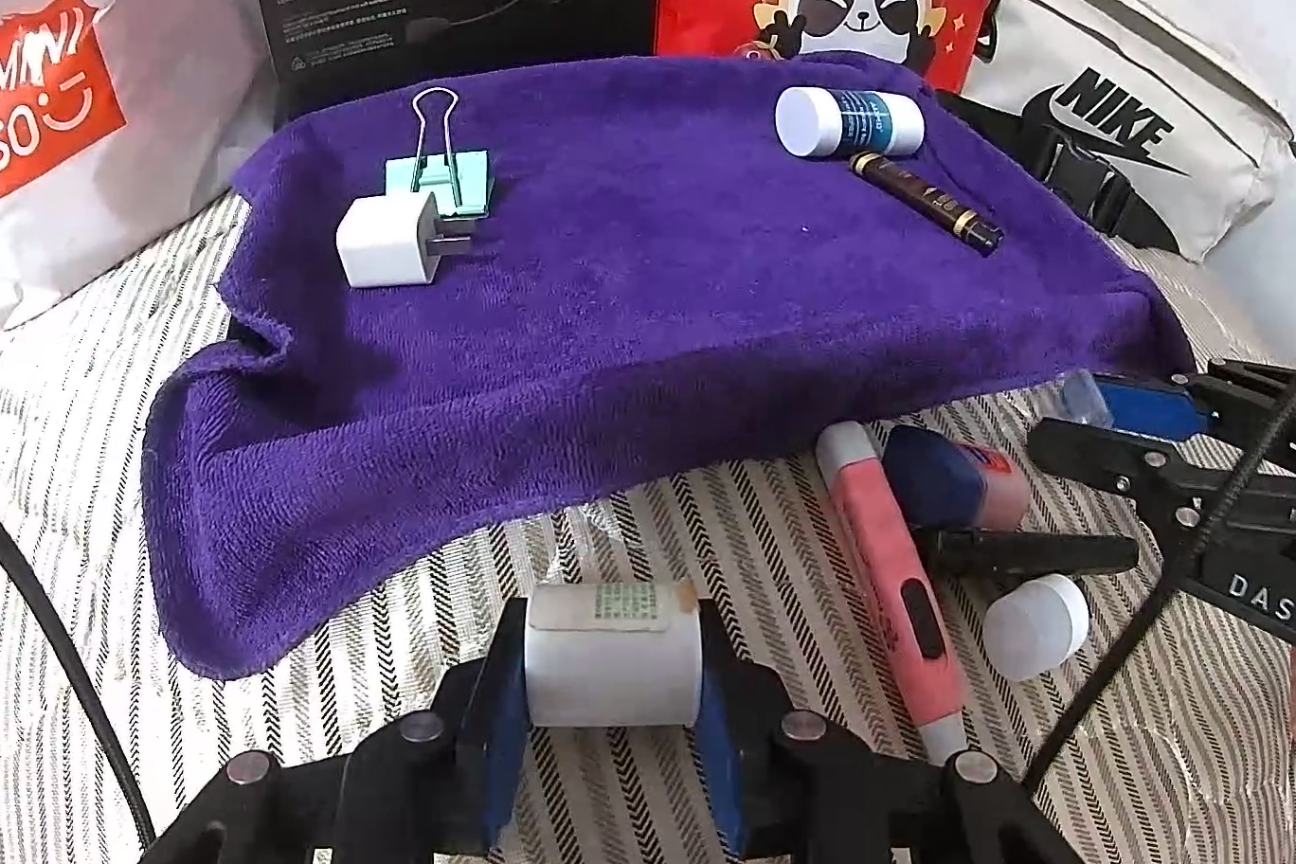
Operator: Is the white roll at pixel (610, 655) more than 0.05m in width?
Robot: No
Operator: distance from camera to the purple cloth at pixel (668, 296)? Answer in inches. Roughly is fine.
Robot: 7in
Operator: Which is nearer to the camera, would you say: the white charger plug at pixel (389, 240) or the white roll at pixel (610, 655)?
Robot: The white roll
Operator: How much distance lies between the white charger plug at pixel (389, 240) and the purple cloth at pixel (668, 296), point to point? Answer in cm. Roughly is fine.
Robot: 9cm
